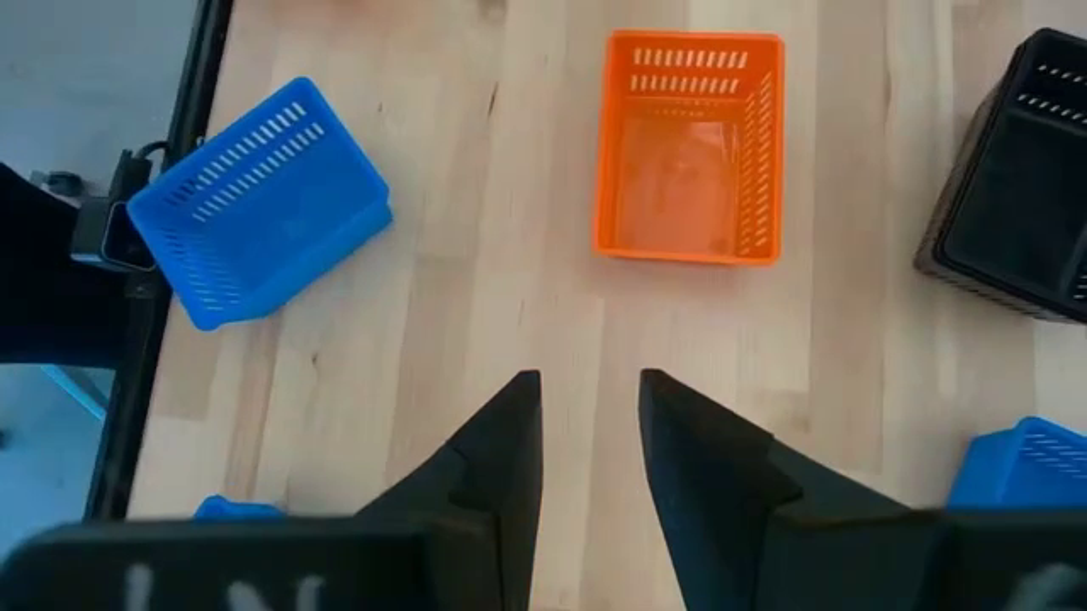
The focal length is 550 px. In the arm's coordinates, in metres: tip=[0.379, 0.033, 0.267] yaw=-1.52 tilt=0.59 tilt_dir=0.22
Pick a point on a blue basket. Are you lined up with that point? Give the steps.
Blue basket: pixel (265, 206)
Going straight down, the gripper lands at: (603, 419)
Error right in the picture ≈ -0.257 m
Error up in the picture ≈ 0.159 m
Picture right, in the arm's axes = (cos(yaw), sin(yaw)) = (cos(-1.52), sin(-1.52)) = (0.051, -0.999)
Picture up, in the arm's axes = (-sin(yaw), cos(yaw)) = (0.999, 0.051)
Move = error right × picture right + error up × picture up = -0.257 × (0.051, -0.999) + 0.159 × (0.999, 0.051) = (0.146, 0.265) m
Target = tip + move = (0.379, 0.033) + (0.146, 0.265) = (0.525, 0.298) m
Length of the move = √(0.146² + 0.265²) = 0.303 m
Lined up (within 0.02 m)? 0.303 ≥ 0.02, so no
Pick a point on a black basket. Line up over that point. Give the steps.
Black basket: pixel (1006, 243)
Going straight down, the gripper lands at: (603, 419)
Error right in the picture ≈ 0.263 m
Error up in the picture ≈ 0.112 m
Picture right, in the arm's axes = (cos(yaw), sin(yaw)) = (cos(-1.52), sin(-1.52)) = (0.051, -0.999)
Picture up, in the arm's axes = (-sin(yaw), cos(yaw)) = (0.999, 0.051)
Move = error right × picture right + error up × picture up = 0.263 × (0.051, -0.999) + 0.112 × (0.999, 0.051) = (0.125, -0.257) m
Target = tip + move = (0.379, 0.033) + (0.125, -0.257) = (0.504, -0.224) m
Length of the move = √(0.125² + (-0.257)²) = 0.286 m
Lined up already (within 0.02 m)? 0.286 ≥ 0.02, so no
